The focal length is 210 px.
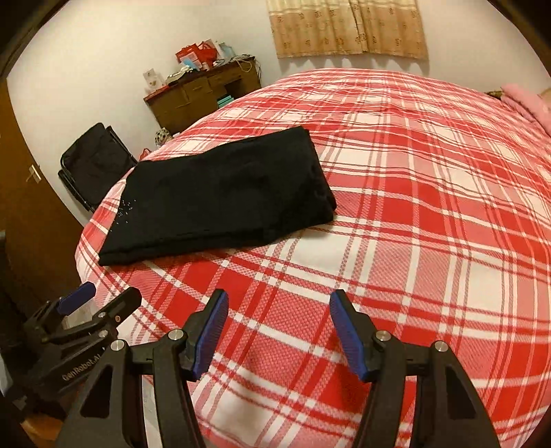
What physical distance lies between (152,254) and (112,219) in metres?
0.167

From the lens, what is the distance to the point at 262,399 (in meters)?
0.127

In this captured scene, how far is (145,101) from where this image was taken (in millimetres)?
1433

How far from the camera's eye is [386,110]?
1.221 feet

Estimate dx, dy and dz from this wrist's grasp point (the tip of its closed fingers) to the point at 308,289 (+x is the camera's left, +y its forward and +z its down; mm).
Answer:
(-25, 43, 9)

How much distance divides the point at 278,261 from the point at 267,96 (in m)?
0.550

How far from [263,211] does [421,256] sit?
0.505ft

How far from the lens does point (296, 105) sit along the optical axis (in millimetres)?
463

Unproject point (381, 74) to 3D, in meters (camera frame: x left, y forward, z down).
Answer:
(-0.511, 0.723, -0.786)

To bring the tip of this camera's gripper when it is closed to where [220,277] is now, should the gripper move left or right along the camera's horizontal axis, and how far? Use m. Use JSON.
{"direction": "left", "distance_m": 0.055}

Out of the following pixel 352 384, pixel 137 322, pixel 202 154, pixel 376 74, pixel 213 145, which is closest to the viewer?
pixel 352 384

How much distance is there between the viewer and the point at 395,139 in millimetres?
280

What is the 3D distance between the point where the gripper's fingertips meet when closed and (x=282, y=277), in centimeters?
5.4

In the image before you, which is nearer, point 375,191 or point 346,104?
point 375,191

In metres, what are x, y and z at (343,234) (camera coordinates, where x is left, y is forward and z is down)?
(-0.063, 0.192, 0.000)

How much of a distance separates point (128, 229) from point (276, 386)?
9.61 inches

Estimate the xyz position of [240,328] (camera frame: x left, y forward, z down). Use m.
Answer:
(0.031, 0.165, 0.080)

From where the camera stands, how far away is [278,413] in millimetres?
117

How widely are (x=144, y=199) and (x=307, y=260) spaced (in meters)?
0.237

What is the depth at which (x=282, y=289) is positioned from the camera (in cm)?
17.7

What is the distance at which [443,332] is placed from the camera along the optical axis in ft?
0.361

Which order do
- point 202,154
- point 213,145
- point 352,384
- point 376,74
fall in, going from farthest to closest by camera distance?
point 376,74
point 213,145
point 202,154
point 352,384

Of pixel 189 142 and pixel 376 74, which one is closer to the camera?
pixel 189 142

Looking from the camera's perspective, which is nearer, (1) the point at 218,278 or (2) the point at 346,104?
(1) the point at 218,278

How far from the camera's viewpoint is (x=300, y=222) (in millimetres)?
204

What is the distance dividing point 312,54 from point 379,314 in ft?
7.945

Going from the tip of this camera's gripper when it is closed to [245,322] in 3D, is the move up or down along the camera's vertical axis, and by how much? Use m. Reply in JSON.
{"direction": "down", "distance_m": 0.038}
